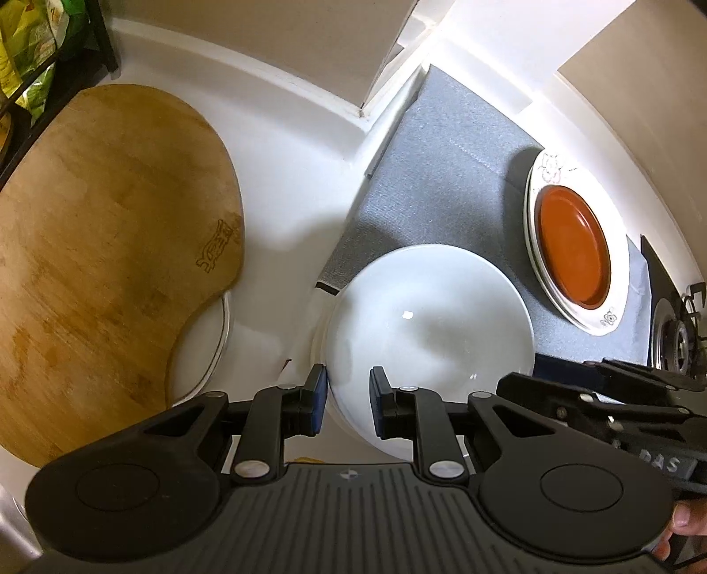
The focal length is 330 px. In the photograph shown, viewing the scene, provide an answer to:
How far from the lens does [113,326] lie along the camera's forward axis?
0.594ft

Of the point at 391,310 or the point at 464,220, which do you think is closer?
the point at 391,310

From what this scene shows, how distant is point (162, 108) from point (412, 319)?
261mm

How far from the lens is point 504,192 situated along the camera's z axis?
314mm

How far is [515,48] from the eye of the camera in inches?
10.65

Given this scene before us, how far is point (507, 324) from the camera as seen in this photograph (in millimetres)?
161

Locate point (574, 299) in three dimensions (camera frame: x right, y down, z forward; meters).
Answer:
(0.236, 0.005, 0.292)

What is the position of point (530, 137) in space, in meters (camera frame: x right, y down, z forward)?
(0.231, -0.202, 0.348)

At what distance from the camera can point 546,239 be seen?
0.299 meters

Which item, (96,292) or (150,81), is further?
(150,81)

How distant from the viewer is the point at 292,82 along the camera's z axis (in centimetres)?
21.0

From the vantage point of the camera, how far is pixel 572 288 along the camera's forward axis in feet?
1.023

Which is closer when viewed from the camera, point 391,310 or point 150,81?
point 391,310

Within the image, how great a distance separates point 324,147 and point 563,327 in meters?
0.305

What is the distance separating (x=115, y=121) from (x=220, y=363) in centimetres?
22.7

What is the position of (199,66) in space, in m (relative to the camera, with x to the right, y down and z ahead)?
(-0.128, -0.194, 0.209)

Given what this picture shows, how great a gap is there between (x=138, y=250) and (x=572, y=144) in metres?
0.581

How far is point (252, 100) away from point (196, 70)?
0.065 metres

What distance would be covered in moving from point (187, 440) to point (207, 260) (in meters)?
0.165

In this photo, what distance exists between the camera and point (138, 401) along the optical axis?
0.583 feet

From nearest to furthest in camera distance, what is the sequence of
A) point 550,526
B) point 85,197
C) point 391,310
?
point 550,526 < point 391,310 < point 85,197

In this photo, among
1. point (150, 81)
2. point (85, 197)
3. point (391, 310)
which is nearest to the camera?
point (391, 310)

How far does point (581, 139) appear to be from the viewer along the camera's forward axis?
1.363 ft
